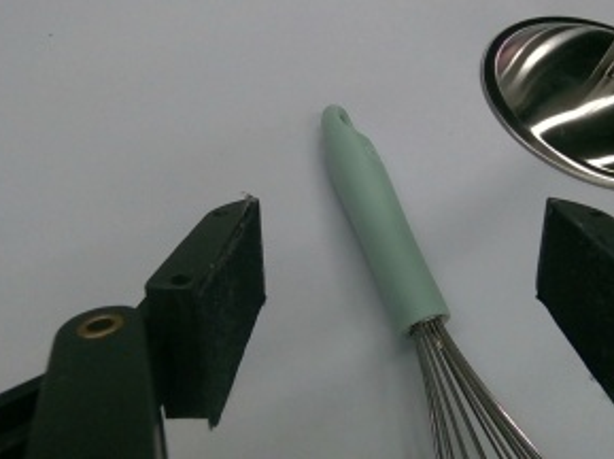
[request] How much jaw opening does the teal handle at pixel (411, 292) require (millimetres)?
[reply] 21
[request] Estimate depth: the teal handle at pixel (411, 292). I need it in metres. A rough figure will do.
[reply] 0.18
